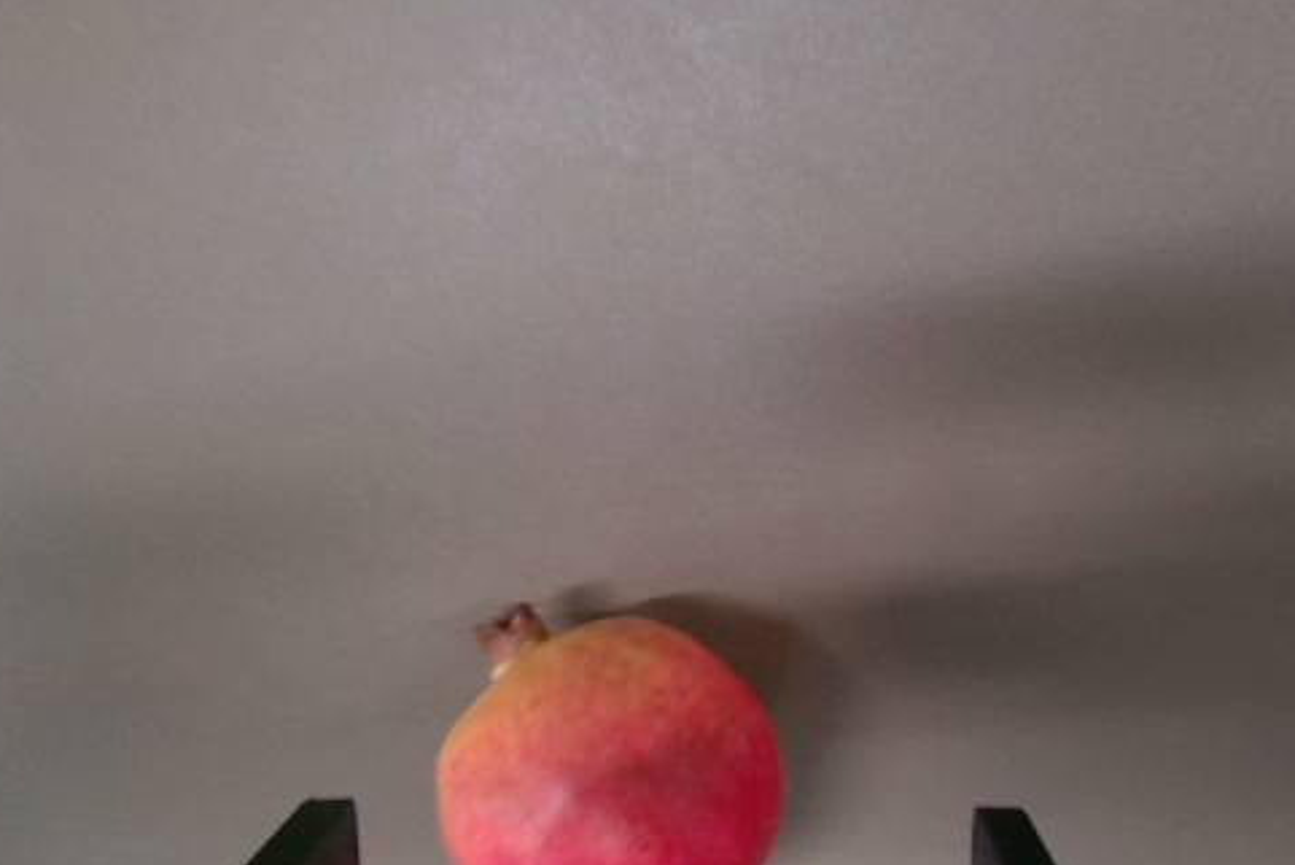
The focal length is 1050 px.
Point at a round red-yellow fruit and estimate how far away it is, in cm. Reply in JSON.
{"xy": [609, 793], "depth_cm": 21.2}
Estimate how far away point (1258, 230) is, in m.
0.22
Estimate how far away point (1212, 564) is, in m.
0.24
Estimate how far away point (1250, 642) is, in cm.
24.5
